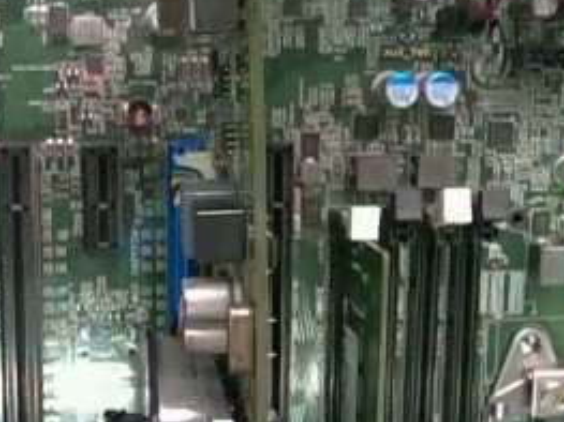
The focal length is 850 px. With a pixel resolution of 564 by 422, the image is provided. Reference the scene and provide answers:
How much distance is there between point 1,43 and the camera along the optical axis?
0.192m

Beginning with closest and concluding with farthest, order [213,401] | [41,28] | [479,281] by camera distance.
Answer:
[213,401] → [41,28] → [479,281]

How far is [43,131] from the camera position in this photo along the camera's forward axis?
0.198 meters

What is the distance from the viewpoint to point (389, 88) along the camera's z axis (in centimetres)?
20.2

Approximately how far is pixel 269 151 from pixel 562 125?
75 mm

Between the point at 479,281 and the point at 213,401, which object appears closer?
the point at 213,401

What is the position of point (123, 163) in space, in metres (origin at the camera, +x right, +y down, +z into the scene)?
(-0.039, -0.012, 0.203)

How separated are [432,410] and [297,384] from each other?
3.5cm

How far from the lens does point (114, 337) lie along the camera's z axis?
208mm

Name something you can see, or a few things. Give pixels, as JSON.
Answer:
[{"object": "gpu", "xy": [200, 305]}]

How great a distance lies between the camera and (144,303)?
0.208 metres

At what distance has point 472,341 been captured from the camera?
8.70 inches

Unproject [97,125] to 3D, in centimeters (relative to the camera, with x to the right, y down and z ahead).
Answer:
(-4.5, -2.1, 20.0)

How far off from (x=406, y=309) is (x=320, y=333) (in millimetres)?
22

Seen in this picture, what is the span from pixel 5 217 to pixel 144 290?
3.9 centimetres

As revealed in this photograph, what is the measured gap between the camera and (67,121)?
0.198 meters

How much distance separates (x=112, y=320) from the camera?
0.681 ft
